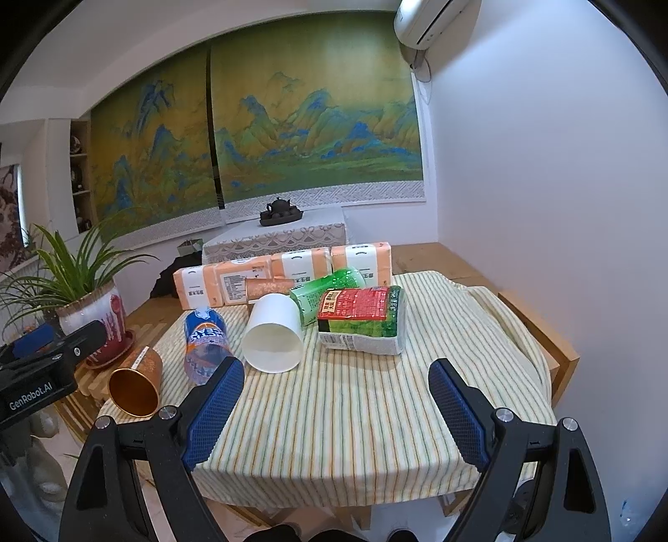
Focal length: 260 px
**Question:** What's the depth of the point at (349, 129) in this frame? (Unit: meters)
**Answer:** 1.521 m

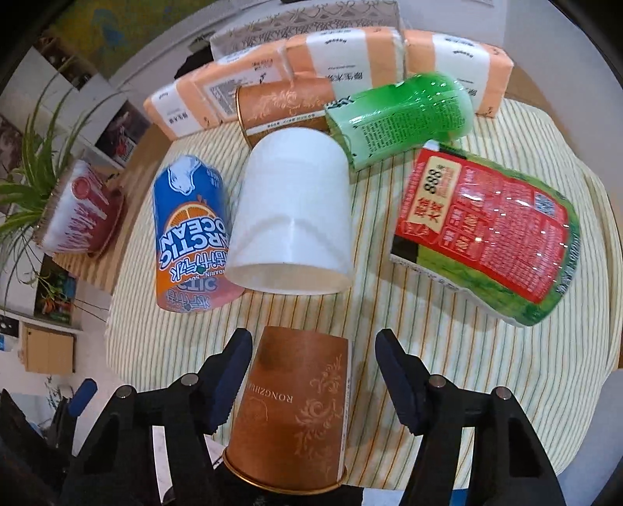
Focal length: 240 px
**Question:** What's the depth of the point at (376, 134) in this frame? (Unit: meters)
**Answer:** 0.146 m

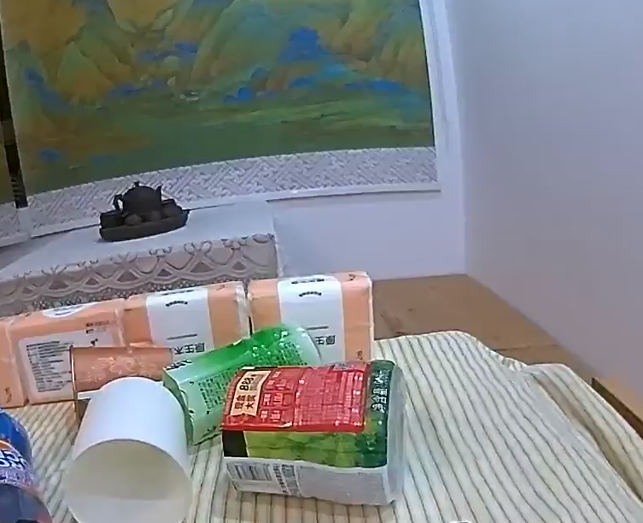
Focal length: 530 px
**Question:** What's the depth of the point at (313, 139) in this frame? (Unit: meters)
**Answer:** 1.798 m

